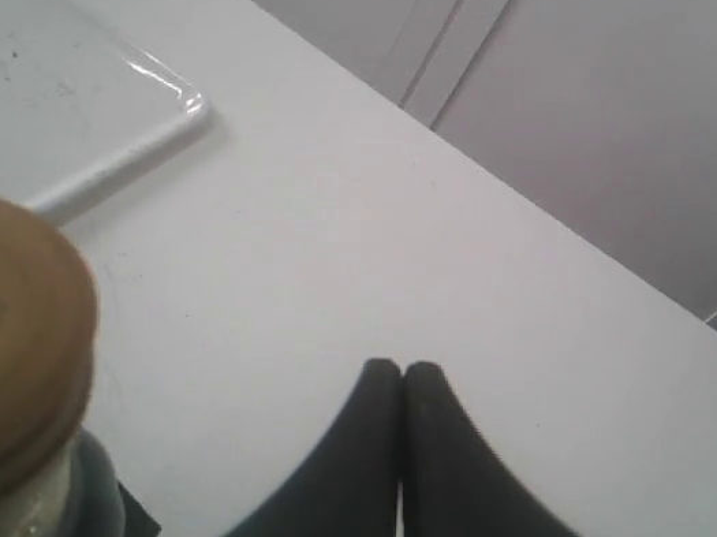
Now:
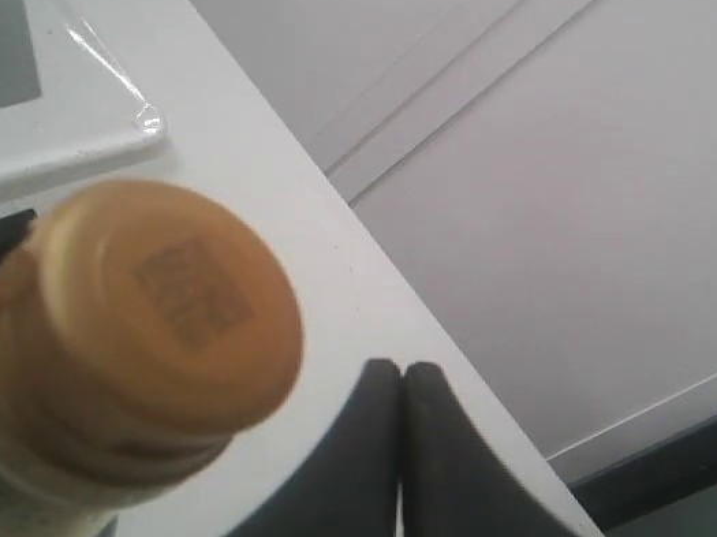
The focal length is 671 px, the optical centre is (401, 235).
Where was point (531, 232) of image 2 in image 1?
[634, 83]
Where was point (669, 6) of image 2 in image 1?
out of view
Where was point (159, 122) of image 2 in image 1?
[201, 97]
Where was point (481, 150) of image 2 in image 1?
[553, 14]
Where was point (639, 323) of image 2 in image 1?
out of view
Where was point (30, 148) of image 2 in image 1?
[85, 161]
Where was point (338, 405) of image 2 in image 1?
[448, 318]
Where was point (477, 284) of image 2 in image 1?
[591, 157]
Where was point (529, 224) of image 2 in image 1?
[628, 76]
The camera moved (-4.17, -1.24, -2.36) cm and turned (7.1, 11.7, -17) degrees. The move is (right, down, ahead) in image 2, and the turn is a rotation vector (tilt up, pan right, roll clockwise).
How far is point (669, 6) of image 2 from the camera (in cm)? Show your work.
In image 1: out of view, so can't triangulate
Depth by eye ~ 85.5 cm
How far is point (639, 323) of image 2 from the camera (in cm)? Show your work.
In image 1: out of view, so can't triangulate
Depth by eye ~ 98.2 cm
